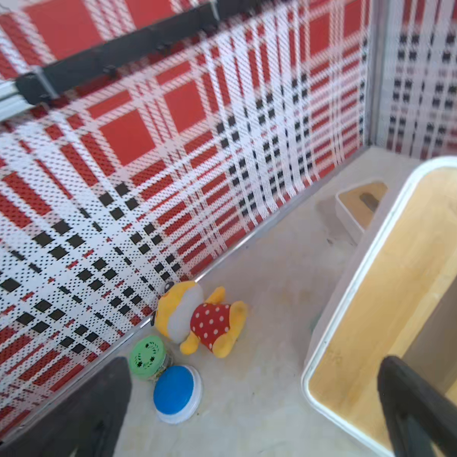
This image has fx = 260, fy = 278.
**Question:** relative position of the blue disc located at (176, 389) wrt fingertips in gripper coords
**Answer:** Left 13.5cm, down 35.6cm, forward 21.9cm.

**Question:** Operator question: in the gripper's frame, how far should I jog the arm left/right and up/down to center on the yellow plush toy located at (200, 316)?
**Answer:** Left 10.2cm, down 28.2cm.

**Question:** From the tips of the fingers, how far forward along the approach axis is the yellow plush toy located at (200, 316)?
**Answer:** About 30.6cm.

